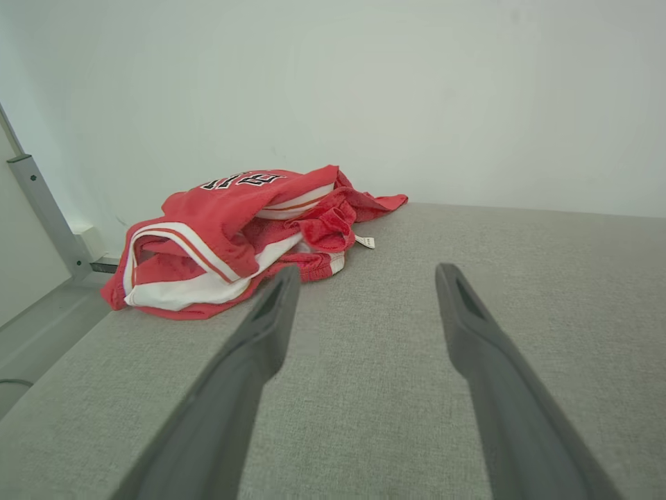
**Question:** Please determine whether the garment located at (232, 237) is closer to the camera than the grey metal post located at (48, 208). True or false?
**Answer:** true

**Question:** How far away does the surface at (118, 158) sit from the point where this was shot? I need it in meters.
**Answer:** 0.814 meters

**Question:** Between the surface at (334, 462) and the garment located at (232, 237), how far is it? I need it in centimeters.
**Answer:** 19.2 centimeters

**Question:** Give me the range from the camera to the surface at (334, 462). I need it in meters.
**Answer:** 0.196 meters

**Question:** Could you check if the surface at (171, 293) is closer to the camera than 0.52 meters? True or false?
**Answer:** true

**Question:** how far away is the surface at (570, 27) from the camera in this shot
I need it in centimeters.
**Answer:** 47.5 centimeters

